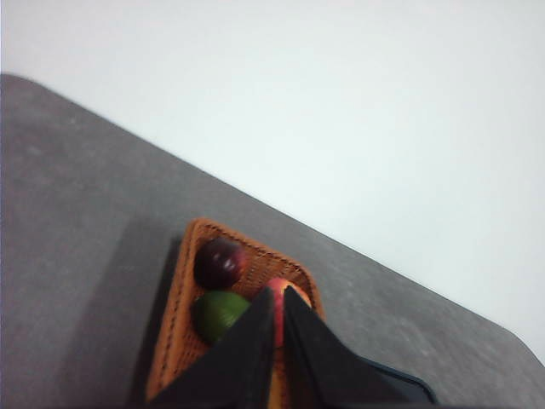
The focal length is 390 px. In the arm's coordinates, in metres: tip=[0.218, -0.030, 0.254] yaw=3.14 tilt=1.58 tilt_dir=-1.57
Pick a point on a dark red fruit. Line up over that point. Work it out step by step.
Dark red fruit: at (222, 259)
Going straight down, the gripper lands: below the picture
Error right in the picture: about 0.019 m
Error up in the picture: about 0.296 m
Picture right, in the arm's axes = (cos(yaw), sin(yaw)) = (cos(3.14), sin(3.14)) = (-1.000, 0.002)
Picture up, in the arm's axes = (-sin(yaw), cos(yaw)) = (-0.002, -1.000)
Move = error right * picture right + error up * picture up = 0.019 * (-1.000, 0.002) + 0.296 * (-0.002, -1.000) = (-0.020, -0.296) m
Goal = tip + move = (0.218, -0.030) + (-0.020, -0.296) = (0.198, -0.326) m
Length of the move = sqrt((-0.020)^2 + (-0.296)^2) = 0.297 m
Lined up before moving (within 0.02 m)? 0.297 >= 0.02, so no
